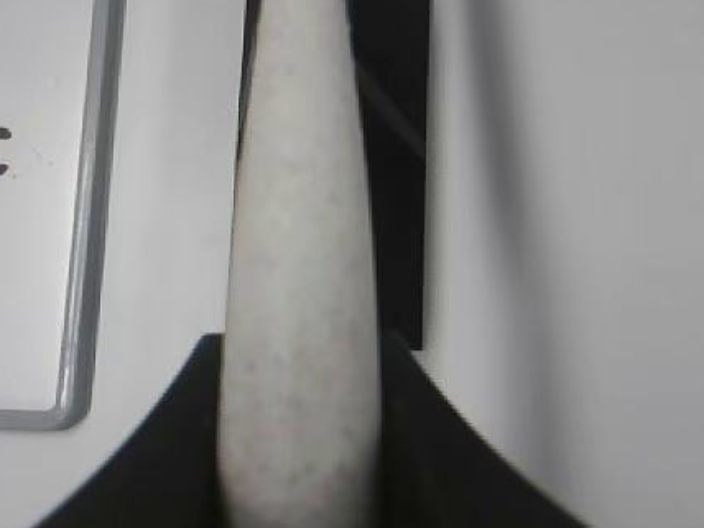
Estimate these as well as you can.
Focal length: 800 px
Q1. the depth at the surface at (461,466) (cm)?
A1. 8.4 centimeters

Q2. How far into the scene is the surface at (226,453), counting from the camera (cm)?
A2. 8.7 centimeters

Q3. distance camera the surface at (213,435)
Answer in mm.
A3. 90 millimeters

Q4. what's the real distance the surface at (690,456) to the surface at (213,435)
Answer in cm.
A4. 26.2 centimeters

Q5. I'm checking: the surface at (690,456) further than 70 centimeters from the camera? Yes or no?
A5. no

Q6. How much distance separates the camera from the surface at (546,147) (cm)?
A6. 32.4 centimeters

